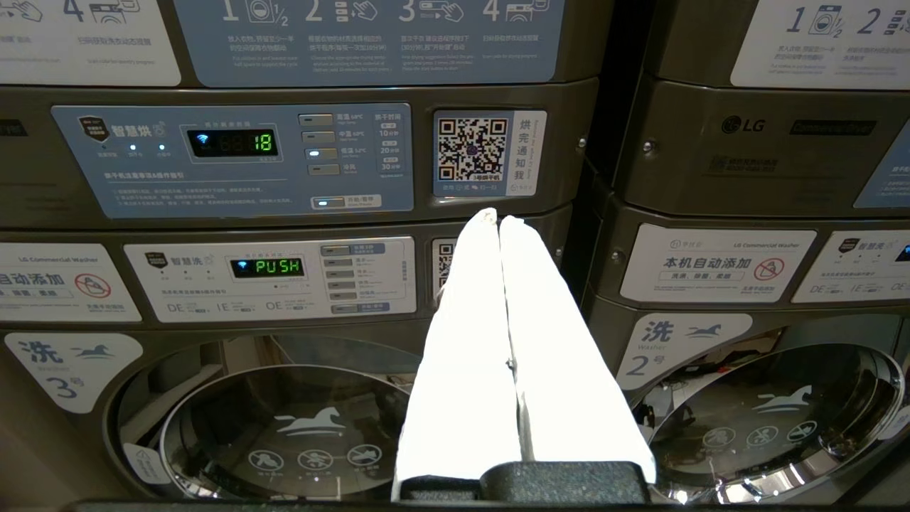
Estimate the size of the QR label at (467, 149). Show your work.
True span ≈ 6.1 cm
Endpoints: (438, 149), (505, 149)
Span in pixels = 505 − 438 = 67 px
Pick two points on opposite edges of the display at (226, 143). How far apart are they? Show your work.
True span ≈ 6.9 cm
Endpoints: (191, 144), (276, 142)
Span in pixels = √((276 − 191)² + (144 − 142)²) = 85 px
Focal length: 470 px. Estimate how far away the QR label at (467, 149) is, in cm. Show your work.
Depth = focal length × true span / span in pixels = 470 × 6.1 / 67 = 42.8 cm
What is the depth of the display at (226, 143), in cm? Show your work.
Depth = focal length × true span / span in pixels = 470 × 6.9 / 85 = 38.2 cm
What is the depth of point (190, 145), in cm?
38.0
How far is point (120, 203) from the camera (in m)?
0.410
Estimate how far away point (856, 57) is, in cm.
38.0
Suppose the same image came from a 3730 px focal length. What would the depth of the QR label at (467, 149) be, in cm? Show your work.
Depth = focal length × true span / span in pixels = 3730 × 6.1 / 67 = 339.6 cm
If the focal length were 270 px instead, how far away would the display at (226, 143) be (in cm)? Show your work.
Depth = focal length × true span / span in pixels = 270 × 6.9 / 85 = 21.9 cm
